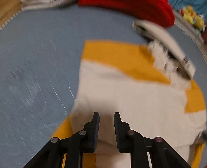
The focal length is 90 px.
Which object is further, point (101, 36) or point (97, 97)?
point (101, 36)

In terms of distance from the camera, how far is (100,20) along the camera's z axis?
362 millimetres

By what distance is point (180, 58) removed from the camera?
0.257 metres

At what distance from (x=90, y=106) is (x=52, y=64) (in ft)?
0.544

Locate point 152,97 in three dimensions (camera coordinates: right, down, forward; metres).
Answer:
(0.130, 0.034, 0.221)

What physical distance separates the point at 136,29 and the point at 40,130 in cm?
52.9

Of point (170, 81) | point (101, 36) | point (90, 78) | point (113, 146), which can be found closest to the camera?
point (113, 146)

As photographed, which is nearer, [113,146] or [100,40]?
[113,146]

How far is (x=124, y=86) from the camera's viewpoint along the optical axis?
213 mm

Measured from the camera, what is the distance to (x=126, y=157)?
0.504 feet

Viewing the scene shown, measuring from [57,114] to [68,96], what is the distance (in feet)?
0.161

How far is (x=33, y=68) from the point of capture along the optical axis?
21.7cm

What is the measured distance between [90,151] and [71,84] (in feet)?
0.583

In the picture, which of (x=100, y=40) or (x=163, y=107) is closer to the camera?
(x=163, y=107)

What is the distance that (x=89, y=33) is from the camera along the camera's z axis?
305 millimetres

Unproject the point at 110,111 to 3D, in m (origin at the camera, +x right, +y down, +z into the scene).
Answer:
(0.013, 0.057, 0.186)

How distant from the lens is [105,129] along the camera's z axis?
0.560ft

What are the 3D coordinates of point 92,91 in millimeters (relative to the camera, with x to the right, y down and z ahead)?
(-23, 16, 194)

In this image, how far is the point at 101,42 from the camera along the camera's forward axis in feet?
0.875

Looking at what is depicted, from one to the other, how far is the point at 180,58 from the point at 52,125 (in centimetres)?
46.5

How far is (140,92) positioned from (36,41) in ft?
1.301

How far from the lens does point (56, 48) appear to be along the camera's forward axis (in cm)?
25.5

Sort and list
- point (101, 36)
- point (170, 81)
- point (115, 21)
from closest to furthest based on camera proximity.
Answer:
point (170, 81) → point (101, 36) → point (115, 21)
